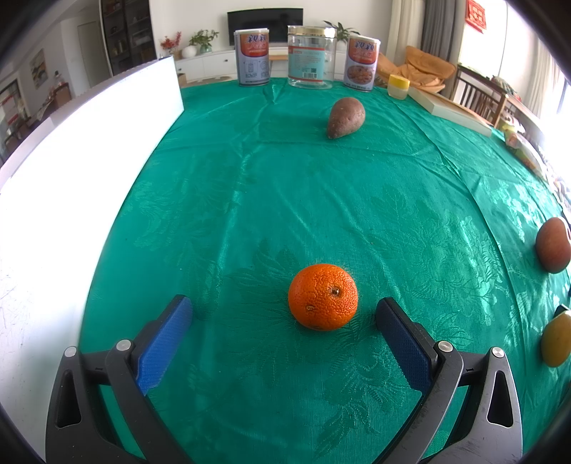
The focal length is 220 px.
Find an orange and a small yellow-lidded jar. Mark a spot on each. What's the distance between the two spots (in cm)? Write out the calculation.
Orange: at (322, 295), depth ≈ 9.1 cm
Small yellow-lidded jar: at (397, 87), depth ≈ 32.8 cm
Gap in the image plane ≈ 39.1 cm
Depth gap = 32.8 − 9.1 = 23.7 cm
Distance = √(gap in the image plane² + depth gap²) = √(39.1² + 23.7²) = 45.7 cm
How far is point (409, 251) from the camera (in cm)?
13.1
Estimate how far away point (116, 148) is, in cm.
13.8
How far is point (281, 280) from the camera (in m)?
0.120
